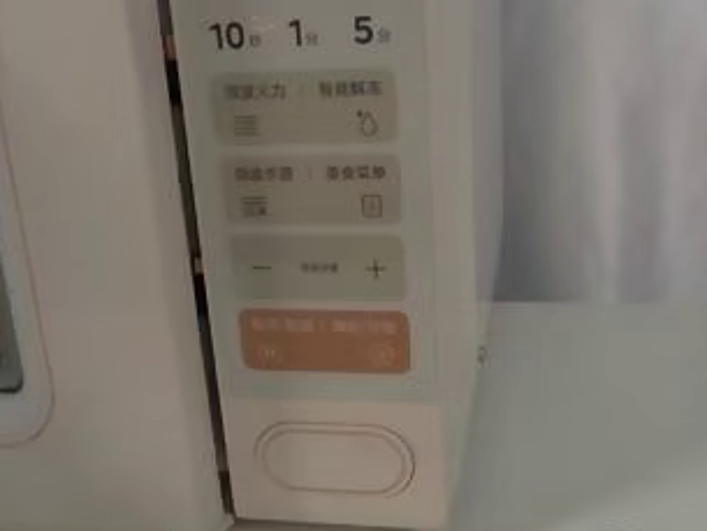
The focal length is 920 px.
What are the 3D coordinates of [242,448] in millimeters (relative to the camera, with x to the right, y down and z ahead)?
(-40, 66, 331)

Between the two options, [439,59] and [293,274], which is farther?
[293,274]

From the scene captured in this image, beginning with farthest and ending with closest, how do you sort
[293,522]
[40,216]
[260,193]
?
1. [293,522]
2. [40,216]
3. [260,193]

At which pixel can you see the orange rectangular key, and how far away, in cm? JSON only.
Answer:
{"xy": [330, 344], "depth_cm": 30.8}

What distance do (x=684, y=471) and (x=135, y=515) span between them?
22.5cm

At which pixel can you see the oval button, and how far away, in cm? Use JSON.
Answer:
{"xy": [332, 457], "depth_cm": 32.4}

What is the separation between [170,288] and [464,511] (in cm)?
14.7

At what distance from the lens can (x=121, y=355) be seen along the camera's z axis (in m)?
0.33

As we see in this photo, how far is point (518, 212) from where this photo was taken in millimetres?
610

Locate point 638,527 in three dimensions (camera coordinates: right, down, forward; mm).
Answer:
(109, 100, 345)

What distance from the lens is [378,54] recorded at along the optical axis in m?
0.27

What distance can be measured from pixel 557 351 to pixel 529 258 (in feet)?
0.45

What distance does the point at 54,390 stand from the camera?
1.126 feet

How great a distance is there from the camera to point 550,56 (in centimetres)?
57.2

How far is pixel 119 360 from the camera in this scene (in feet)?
1.08

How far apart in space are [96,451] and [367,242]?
0.14 metres

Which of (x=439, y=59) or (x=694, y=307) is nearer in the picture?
(x=439, y=59)

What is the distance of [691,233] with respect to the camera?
1.948ft

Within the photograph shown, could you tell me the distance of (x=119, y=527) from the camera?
36.0 cm
